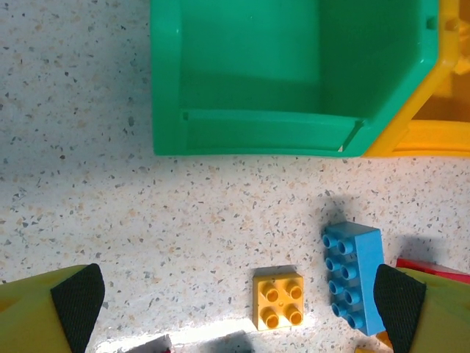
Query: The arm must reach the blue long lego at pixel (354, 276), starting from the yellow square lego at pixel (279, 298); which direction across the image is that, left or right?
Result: right
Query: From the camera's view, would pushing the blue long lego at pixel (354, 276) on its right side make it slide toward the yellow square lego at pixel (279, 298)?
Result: yes
